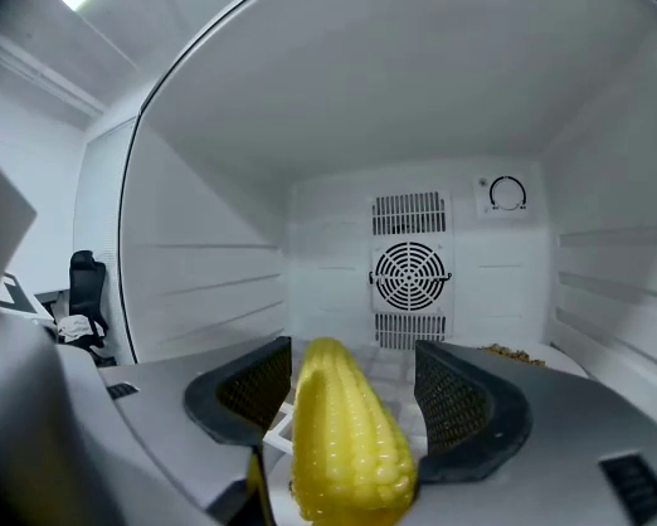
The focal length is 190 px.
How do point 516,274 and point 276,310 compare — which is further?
point 276,310

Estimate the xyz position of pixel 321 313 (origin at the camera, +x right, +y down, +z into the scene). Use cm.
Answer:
(-1.1, 7.4, 27.3)

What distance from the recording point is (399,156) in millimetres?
185

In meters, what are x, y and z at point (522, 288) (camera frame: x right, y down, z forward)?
(0.215, 0.034, 0.150)

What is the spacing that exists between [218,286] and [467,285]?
0.889ft

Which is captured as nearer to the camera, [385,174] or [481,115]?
[481,115]

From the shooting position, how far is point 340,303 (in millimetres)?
259

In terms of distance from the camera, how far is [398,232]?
0.22 meters

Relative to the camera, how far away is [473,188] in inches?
6.69

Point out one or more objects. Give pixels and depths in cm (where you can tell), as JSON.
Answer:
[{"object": "yellow corn cob", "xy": [344, 444]}, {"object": "round fan grille", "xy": [409, 276], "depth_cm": 20.5}]

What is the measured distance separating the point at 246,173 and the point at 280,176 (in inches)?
1.88

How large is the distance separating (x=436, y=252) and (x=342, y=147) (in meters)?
0.15

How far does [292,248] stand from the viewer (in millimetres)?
283

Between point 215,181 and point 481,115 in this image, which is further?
point 215,181

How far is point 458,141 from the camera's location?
0.458ft

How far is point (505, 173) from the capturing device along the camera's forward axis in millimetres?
148

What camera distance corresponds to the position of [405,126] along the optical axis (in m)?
0.13

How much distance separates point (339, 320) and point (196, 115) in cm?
27.5
